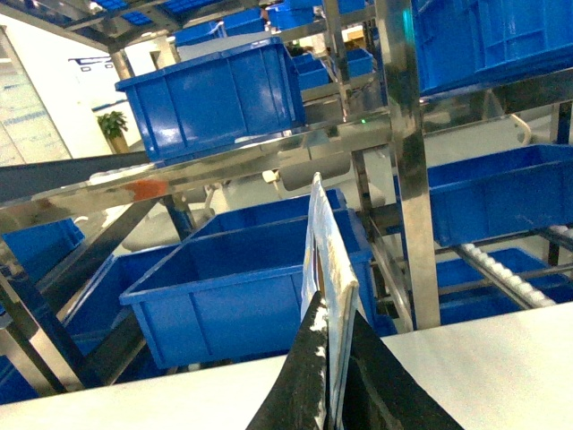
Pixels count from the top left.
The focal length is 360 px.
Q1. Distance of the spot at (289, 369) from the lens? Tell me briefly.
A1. Along the camera's viewing axis, the spot at (289, 369) is 6.8 centimeters out.

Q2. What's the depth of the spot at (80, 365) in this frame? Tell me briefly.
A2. The z-distance from the camera to the spot at (80, 365) is 66.1 centimeters.

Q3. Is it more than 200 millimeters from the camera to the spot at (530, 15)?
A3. yes

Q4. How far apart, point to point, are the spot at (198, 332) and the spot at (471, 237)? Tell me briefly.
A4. Measured point to point, the spot at (198, 332) and the spot at (471, 237) are 72.3 centimeters apart.

